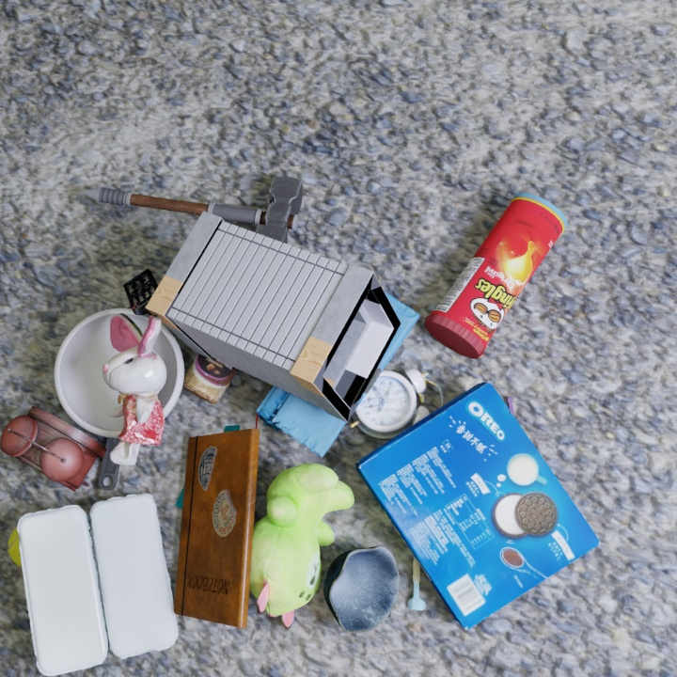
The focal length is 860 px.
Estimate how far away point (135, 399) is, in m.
1.055
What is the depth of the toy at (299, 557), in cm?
107.8
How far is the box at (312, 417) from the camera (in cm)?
114.1
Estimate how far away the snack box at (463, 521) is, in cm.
106.7
